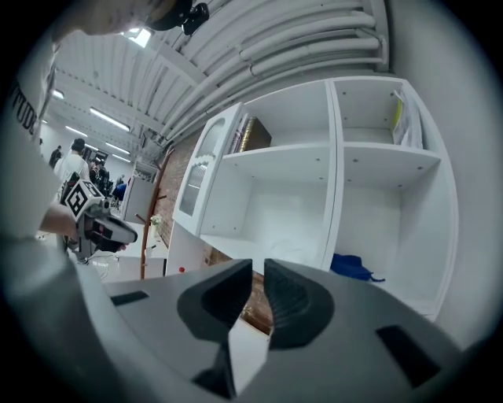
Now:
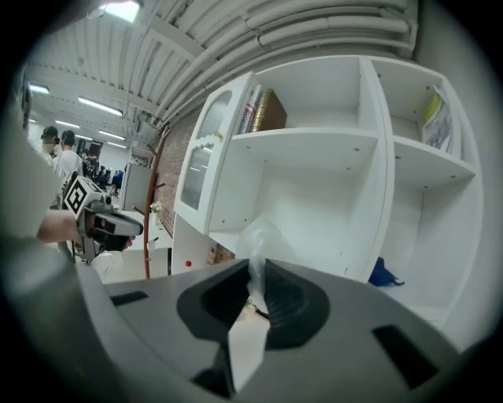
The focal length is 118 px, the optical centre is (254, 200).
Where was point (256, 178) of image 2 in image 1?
[245, 191]
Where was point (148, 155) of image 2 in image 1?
[152, 171]
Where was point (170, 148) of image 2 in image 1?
[172, 165]
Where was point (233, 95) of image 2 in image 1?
[226, 122]
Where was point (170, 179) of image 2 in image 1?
[170, 195]
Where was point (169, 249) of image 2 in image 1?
[164, 259]
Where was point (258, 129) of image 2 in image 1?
[243, 150]
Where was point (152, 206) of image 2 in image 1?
[152, 218]
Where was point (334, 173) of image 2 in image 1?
[310, 184]
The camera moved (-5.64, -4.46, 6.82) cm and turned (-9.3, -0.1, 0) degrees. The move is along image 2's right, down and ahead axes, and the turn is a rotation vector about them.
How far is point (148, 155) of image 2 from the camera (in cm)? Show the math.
Match in image 1: (152, 171)
Lens distortion: too large to triangulate
Depth by eye ≈ 244.6 cm
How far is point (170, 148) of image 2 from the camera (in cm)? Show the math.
Match in image 1: (172, 165)
Lens distortion: too large to triangulate
Depth by eye ≈ 176.8 cm
